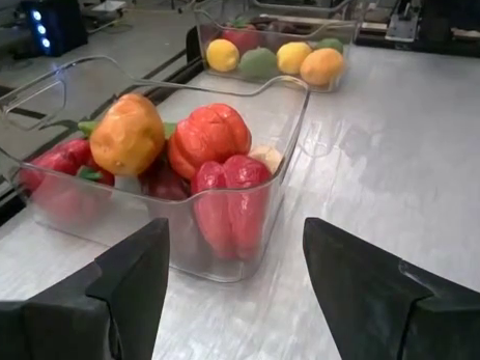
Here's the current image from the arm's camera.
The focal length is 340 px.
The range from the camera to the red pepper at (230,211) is 24 cm.
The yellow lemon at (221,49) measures 6 cm across.
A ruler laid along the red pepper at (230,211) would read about 8 cm.
